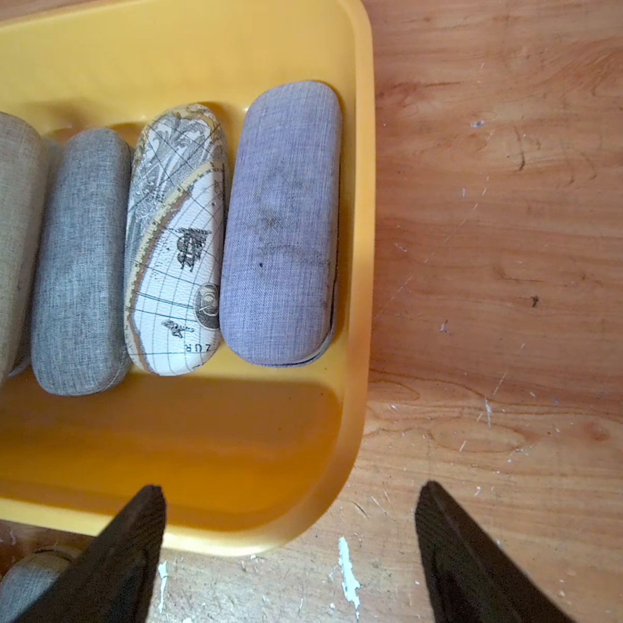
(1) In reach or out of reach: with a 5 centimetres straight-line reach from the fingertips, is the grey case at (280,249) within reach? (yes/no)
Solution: No.
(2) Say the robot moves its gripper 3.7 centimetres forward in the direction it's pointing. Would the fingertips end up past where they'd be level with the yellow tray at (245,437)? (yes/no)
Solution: No.
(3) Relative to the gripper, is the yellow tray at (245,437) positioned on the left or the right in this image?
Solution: Left.
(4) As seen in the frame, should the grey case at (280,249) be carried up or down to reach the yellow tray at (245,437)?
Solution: Down.
